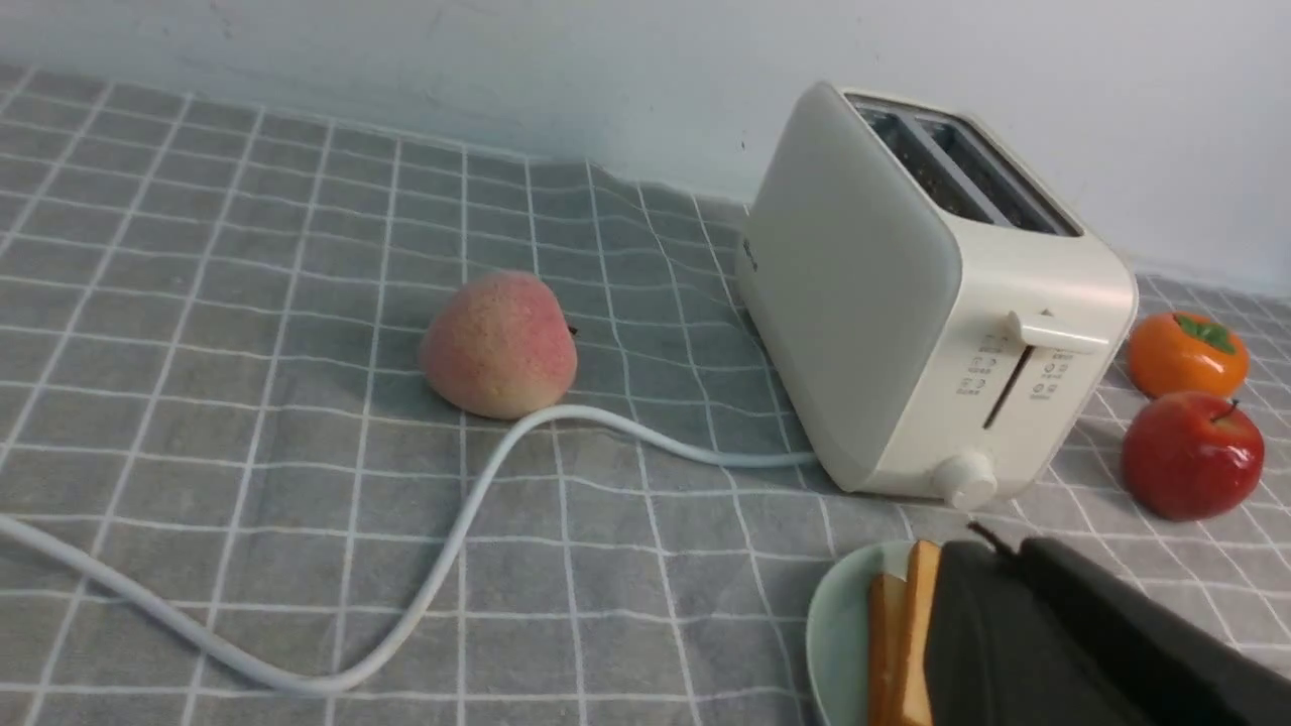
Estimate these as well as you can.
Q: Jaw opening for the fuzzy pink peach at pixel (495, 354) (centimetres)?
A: Best guess: 7.3 centimetres.
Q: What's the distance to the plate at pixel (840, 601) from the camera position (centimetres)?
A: Its depth is about 42.7 centimetres.
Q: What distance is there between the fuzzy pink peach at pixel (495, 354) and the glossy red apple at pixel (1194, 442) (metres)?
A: Estimated: 0.414 metres.
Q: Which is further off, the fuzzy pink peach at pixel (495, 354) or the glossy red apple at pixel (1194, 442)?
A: It would be the glossy red apple.
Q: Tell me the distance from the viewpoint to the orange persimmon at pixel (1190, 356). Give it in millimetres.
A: Around 657 millimetres.
